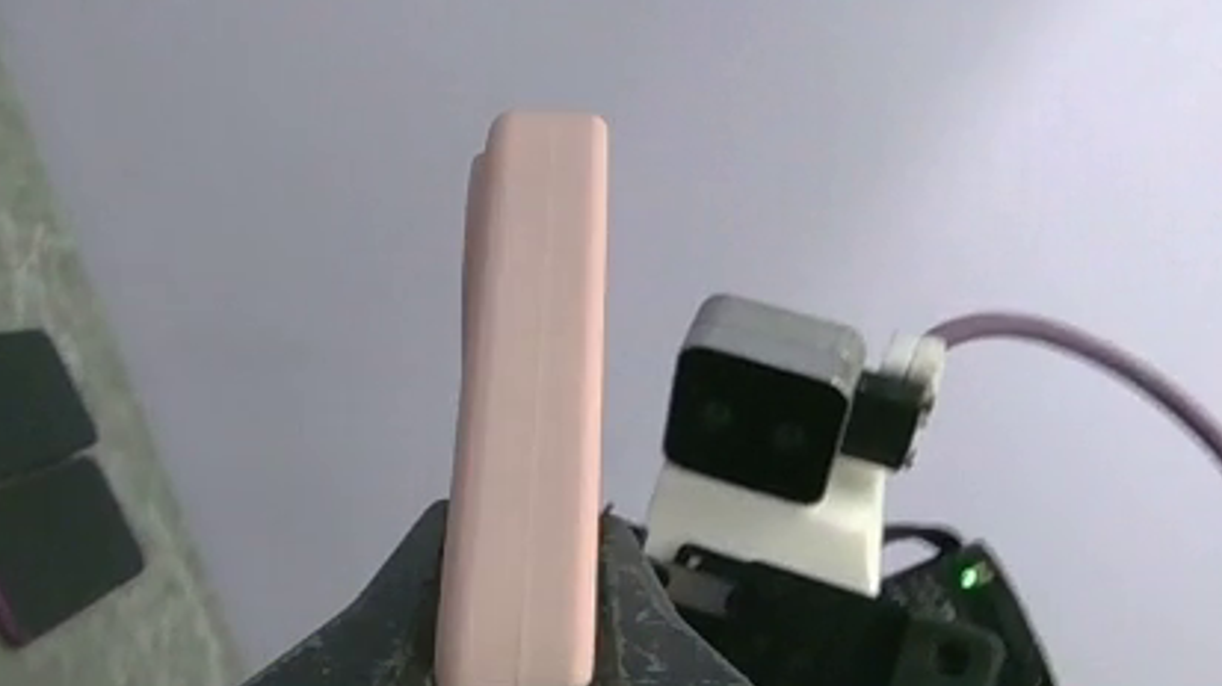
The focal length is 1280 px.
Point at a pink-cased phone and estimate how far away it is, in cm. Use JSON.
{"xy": [534, 249], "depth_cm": 11.9}
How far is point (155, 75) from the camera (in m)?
0.851
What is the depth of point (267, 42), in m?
0.846
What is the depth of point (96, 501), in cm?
68.2
